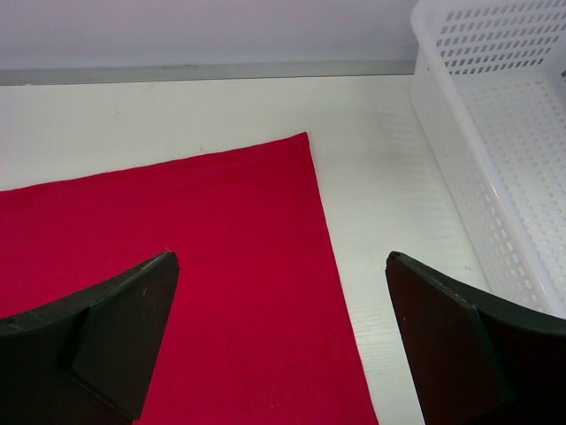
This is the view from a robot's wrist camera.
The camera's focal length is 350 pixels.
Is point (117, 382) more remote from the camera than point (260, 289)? no
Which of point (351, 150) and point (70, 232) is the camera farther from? Point (351, 150), it's more distant.
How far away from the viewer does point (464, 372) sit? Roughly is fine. I'd say 83 millimetres.
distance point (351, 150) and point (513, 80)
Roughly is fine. About 238 millimetres apart.
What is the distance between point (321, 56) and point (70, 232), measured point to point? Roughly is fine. approx 343 millimetres
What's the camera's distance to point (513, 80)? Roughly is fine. 428 millimetres from the camera.
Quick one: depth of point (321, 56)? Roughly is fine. It's roughly 430 millimetres from the lens.
